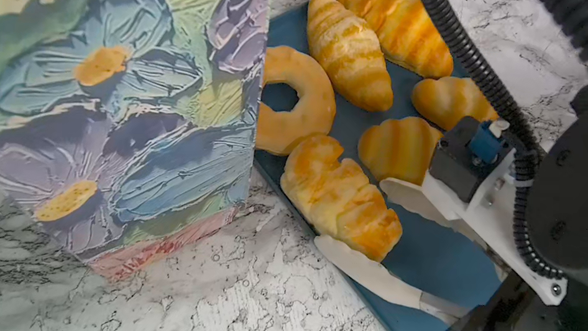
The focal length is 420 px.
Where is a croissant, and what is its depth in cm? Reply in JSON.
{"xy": [341, 200], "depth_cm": 33.3}
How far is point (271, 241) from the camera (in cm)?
35.4
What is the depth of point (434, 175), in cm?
23.2
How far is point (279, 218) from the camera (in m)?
0.364
